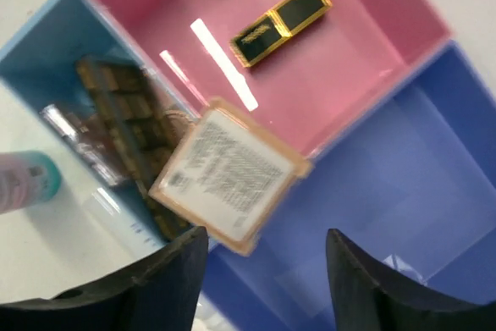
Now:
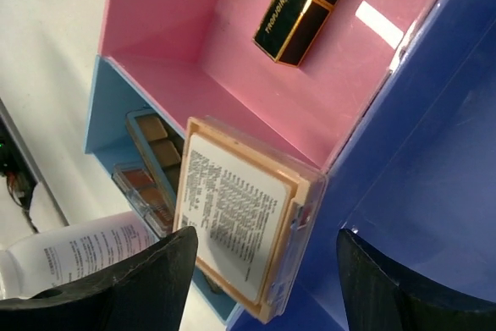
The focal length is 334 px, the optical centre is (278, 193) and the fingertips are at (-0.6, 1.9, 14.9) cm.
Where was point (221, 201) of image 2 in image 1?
[229, 165]
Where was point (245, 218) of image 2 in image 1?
[249, 181]
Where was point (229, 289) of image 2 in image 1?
[212, 231]
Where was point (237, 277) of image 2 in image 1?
[227, 223]
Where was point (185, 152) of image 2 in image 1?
[196, 121]
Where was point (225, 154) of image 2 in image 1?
[245, 132]
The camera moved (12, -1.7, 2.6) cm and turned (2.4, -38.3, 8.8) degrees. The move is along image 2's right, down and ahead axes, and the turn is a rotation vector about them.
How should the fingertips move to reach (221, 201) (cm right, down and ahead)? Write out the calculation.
In image 1: (229, 165)
Lens distortion: small
Without the rotation = (229, 165) rotated by (-2.4, 38.3, -8.8) degrees = (466, 166)
Shift in x = 466 - 221 = 245 px
Pixels from centre = 466 - 278 = 188 px
Depth = (focal length * move right - pixels from centre * move ahead) / shift = (334 * 12 - 188 * 2.6) / 245 = (4008 - 488.8) / 245 = 3519.2 / 245 = 14.4 cm
Right of the camera = (x - centre x) * depth / focal length = (221 - 278) * 14.4 / 334 = -2.5 cm
Down from the camera = (y - centre y) * depth / focal length = (201 - 193) * 14.4 / 334 = 0.3 cm
From the fingertips = (right, down, depth) - fingertips = (-2.5, 0.3, 14.4) - (-0.6, 1.9, 14.9) = (-1.9, -1.6, -0.5) cm
If I closed now, would that point be between the fingertips? maybe
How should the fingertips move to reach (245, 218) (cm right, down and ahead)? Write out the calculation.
In image 1: (249, 181)
Lens distortion: small
Without the rotation = (249, 181) rotated by (-2.4, 38.3, -8.8) degrees = (496, 180)
Shift in x = 496 - 245 = 251 px
Pixels from centre = 496 - 278 = 218 px
Depth = (focal length * move right - pixels from centre * move ahead) / shift = (334 * 12 - 218 * 2.6) / 251 = (4008 - 566.8) / 251 = 3441.2 / 251 = 13.7 cm
Right of the camera = (x - centre x) * depth / focal length = (245 - 278) * 13.7 / 334 = -1.4 cm
Down from the camera = (y - centre y) * depth / focal length = (218 - 193) * 13.7 / 334 = 1.0 cm
From the fingertips = (right, down, depth) - fingertips = (-1.4, 1.0, 13.7) - (-0.6, 1.9, 14.9) = (-0.8, -0.9, -1.2) cm
If I closed now, would that point be between the fingertips? maybe
